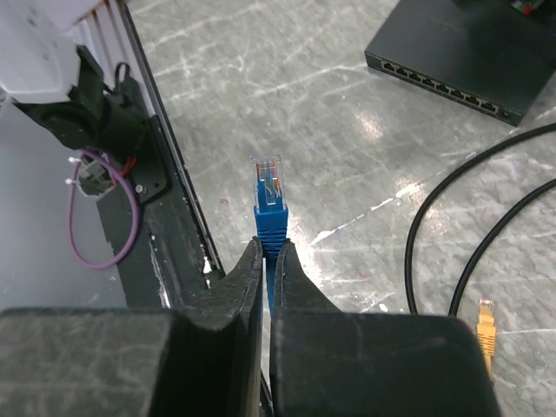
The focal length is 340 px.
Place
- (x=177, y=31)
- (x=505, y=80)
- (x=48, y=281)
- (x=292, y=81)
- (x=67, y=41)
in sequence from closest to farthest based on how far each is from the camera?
(x=505, y=80) → (x=67, y=41) → (x=292, y=81) → (x=48, y=281) → (x=177, y=31)

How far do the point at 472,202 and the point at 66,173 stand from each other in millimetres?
533

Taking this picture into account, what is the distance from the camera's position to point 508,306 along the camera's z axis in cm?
27.2

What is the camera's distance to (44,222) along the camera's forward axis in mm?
495

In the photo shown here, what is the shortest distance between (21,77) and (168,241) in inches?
8.28

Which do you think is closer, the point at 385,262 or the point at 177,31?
the point at 385,262

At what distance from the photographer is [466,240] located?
0.965 feet

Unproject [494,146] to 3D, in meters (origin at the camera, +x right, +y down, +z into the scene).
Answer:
(0.188, -0.054, 0.304)

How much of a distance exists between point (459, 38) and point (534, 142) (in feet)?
0.38

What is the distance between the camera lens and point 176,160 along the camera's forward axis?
1.421 ft

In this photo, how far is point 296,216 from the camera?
357 millimetres

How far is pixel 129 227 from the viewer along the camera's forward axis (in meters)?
0.43

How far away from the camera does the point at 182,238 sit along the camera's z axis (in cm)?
40.1

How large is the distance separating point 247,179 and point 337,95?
0.14 meters

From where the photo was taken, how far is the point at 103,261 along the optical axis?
435 mm

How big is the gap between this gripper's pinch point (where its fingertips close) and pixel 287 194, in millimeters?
220

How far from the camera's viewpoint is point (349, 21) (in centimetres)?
39.1

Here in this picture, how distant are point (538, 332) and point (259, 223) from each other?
25.7cm

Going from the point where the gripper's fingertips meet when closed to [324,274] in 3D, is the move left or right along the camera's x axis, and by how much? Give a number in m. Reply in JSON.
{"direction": "right", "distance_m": 0.044}

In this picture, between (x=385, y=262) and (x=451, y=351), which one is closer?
(x=451, y=351)

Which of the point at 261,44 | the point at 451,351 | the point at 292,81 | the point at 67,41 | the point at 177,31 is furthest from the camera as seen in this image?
the point at 177,31

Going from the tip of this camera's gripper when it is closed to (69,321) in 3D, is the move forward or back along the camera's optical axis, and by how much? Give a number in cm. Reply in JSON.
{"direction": "back", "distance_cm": 11.6}

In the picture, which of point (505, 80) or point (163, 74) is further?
point (163, 74)

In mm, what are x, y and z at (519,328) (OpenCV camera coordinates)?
(185, 96, 266)

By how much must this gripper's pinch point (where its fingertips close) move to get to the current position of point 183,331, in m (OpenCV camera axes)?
(-0.005, -0.005, -0.113)

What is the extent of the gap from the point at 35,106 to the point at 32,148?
0.28 m

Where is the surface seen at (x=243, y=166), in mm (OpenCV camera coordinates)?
(-47, -47, 396)
